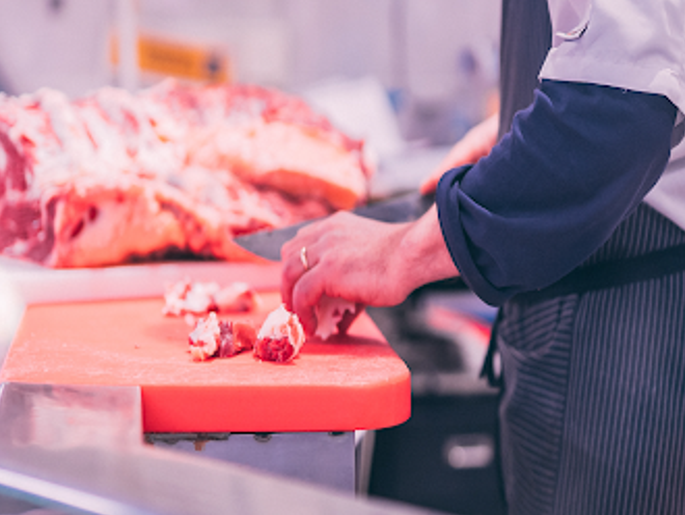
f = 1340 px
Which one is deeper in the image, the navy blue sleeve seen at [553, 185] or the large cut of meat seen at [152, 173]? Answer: The large cut of meat
